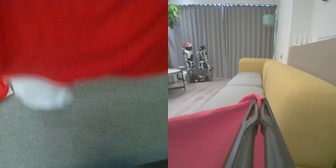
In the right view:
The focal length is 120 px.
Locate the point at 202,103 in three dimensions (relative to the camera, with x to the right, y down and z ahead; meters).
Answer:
(-0.792, 0.312, 1.869)

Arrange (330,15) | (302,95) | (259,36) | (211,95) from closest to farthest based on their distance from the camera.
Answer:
(302,95), (330,15), (211,95), (259,36)

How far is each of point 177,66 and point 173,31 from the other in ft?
3.254

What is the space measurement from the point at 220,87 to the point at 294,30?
1951 mm

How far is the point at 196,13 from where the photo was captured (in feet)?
11.315

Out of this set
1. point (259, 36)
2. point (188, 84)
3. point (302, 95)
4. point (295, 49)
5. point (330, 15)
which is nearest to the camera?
point (302, 95)

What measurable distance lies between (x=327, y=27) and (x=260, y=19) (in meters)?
2.648

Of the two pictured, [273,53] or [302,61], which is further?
[273,53]

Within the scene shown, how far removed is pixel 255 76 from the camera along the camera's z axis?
92.00 inches

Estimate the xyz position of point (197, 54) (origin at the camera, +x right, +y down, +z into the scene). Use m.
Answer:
(-1.562, -0.845, 3.436)

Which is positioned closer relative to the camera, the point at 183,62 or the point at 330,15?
the point at 330,15

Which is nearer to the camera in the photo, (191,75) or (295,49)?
(295,49)

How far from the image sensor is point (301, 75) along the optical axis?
65.8 centimetres

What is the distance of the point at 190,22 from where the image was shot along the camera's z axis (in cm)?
350.1

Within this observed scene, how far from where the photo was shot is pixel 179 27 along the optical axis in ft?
11.526

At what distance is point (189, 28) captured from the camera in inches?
138.87

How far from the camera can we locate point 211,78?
3.381 m

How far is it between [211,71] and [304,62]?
2866 millimetres

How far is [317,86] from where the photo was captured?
1.527 feet

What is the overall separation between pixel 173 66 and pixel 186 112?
243.4 centimetres

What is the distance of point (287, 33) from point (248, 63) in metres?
1.282

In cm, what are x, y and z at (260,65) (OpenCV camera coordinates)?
(19.7, -43.4, 275.0)

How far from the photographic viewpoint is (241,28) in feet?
11.438
